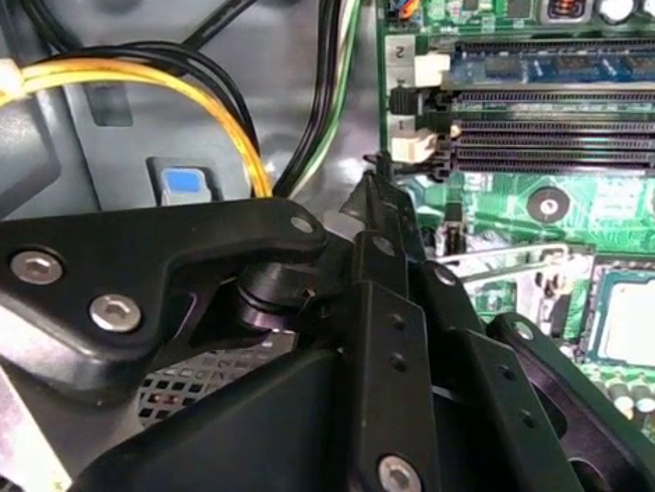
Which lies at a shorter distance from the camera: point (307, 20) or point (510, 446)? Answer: point (510, 446)
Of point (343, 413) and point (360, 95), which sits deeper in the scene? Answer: point (360, 95)
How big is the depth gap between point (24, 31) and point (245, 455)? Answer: 0.104 metres
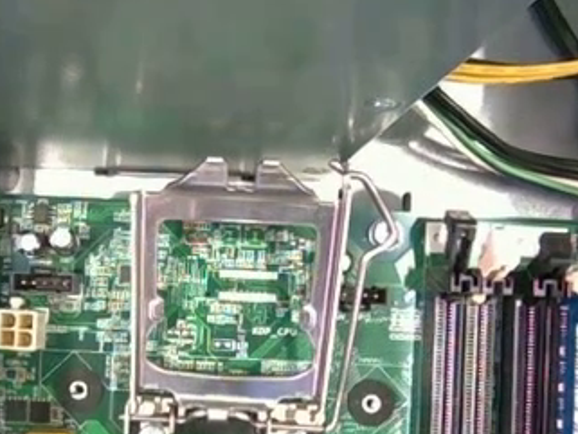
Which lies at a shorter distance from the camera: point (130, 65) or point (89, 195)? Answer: point (130, 65)
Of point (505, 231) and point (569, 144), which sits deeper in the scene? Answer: point (569, 144)
